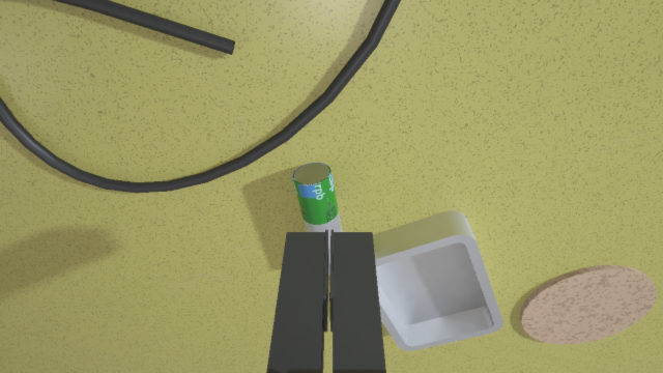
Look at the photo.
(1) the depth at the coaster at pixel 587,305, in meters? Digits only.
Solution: 0.274
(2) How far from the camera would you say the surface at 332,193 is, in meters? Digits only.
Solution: 0.200
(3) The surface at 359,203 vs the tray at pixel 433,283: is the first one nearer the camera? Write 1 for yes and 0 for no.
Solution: 1
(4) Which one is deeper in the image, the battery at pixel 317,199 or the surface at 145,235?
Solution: surface at 145,235
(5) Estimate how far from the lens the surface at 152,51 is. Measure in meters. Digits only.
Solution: 0.172
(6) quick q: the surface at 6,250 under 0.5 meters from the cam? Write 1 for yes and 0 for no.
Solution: 1
